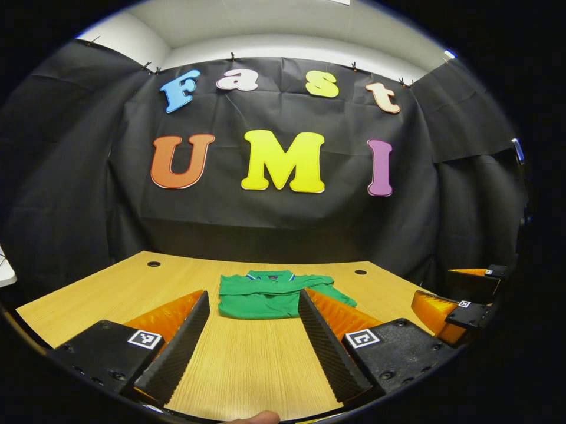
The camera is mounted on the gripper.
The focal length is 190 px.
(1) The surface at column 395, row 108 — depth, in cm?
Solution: The surface at column 395, row 108 lies at roughly 75.4 centimeters from the camera.
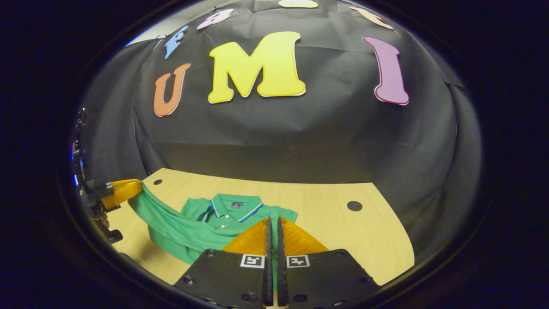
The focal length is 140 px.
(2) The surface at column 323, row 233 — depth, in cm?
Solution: The surface at column 323, row 233 lies at roughly 28.7 centimeters from the camera.
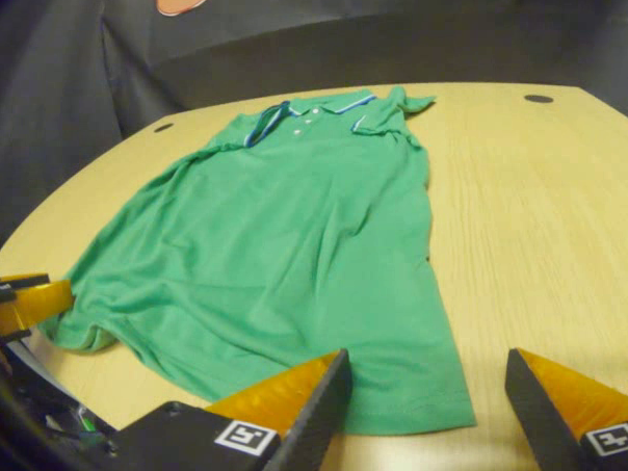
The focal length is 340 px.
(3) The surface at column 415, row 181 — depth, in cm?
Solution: The surface at column 415, row 181 lies at roughly 28.9 centimeters from the camera.
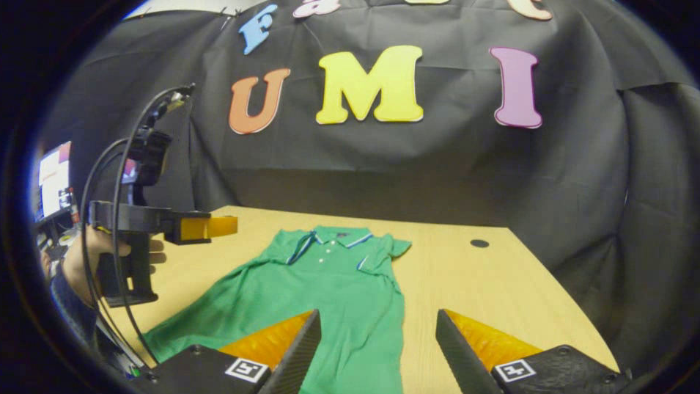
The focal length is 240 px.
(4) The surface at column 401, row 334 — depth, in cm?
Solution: The surface at column 401, row 334 lies at roughly 26.9 centimeters from the camera.
